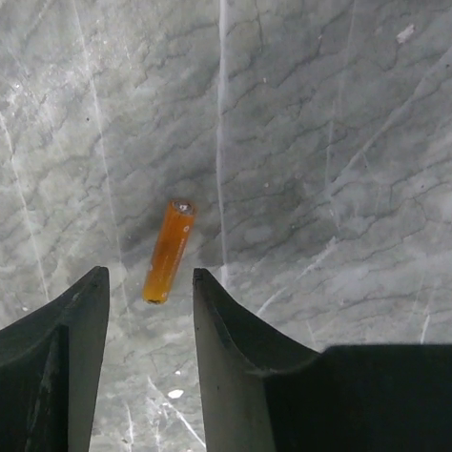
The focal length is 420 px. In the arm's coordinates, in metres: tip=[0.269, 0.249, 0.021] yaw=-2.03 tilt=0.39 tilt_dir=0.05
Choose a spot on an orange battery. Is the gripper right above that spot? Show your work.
Orange battery: at (181, 211)
Going straight down, the gripper lands at: (152, 264)
Gap right in the image ≈ 0.010 m
Gap up in the image ≈ 0.022 m
Image right, in the arm's axes = (cos(yaw), sin(yaw)) = (cos(-2.03), sin(-2.03)) = (-0.443, -0.896)
Image up, in the arm's axes = (-sin(yaw), cos(yaw)) = (0.896, -0.443)
Move = gap right × image right + gap up × image up = 0.010 × (-0.443, -0.896) + 0.022 × (0.896, -0.443) = (0.015, -0.019) m
Target = tip + move = (0.269, 0.249) + (0.015, -0.019) = (0.284, 0.230) m
Length of the move = √(0.015² + (-0.019)²) = 0.024 m
Lined up (within 0.02 m)? 0.024 ≥ 0.02, so no
